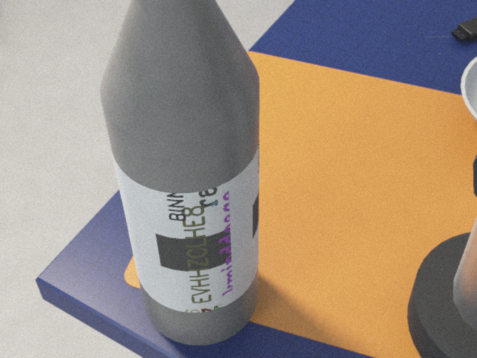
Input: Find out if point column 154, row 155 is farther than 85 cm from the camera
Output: no
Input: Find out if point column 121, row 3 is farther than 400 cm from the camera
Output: no
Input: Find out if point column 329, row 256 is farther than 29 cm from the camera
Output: yes
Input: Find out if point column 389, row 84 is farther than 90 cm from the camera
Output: no
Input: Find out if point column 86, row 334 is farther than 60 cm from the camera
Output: yes
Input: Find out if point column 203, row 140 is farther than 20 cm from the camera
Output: yes
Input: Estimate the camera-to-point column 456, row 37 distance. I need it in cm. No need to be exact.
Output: 66 cm
